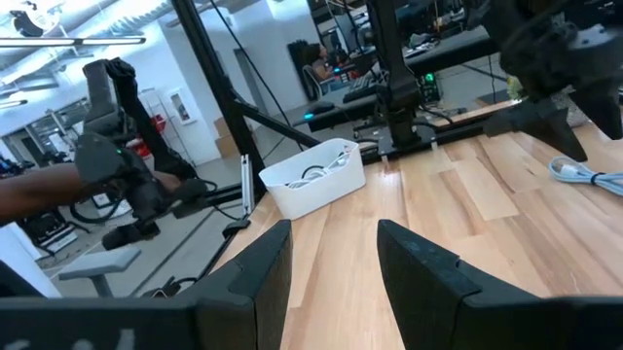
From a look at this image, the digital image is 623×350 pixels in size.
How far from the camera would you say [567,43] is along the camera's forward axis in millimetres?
317

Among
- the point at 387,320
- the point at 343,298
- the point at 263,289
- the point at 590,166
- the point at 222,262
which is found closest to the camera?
the point at 263,289

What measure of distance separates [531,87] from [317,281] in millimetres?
345

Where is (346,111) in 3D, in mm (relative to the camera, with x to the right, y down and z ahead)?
(136, -239, 1150)

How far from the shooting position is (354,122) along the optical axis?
117.7 cm

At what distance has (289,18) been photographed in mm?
4918

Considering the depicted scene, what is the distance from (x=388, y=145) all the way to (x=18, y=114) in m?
5.21

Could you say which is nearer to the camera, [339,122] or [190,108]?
[339,122]

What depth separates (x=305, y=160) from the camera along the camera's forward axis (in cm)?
69.2

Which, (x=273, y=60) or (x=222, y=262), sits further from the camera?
(x=273, y=60)

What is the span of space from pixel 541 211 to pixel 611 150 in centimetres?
17.6

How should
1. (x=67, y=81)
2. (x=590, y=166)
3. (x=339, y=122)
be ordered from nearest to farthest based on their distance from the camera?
(x=590, y=166) → (x=339, y=122) → (x=67, y=81)

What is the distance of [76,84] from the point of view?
14.169 ft

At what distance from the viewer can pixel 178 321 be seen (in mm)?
35

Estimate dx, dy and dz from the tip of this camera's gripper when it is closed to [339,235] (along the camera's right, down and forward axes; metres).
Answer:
(0.037, 0.073, 0.384)

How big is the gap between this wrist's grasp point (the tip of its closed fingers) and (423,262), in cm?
4.0

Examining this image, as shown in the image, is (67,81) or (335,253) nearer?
(335,253)

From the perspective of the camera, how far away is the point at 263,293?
6.3 cm

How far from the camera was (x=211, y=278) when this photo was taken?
0.214 feet

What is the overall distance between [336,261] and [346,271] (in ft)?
0.10

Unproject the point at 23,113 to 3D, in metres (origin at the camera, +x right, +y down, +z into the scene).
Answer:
(-3.705, -0.830, 4.074)

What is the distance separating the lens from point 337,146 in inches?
27.29

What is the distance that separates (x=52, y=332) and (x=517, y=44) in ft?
1.45

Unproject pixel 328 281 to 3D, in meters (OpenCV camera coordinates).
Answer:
(0.026, 0.134, 0.404)

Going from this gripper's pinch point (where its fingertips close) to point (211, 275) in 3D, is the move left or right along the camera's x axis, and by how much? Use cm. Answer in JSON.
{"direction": "left", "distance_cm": 3.1}

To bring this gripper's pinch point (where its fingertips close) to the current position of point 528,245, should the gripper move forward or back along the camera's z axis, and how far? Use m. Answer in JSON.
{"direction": "forward", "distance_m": 0.229}

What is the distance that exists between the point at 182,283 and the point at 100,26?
4.89 metres
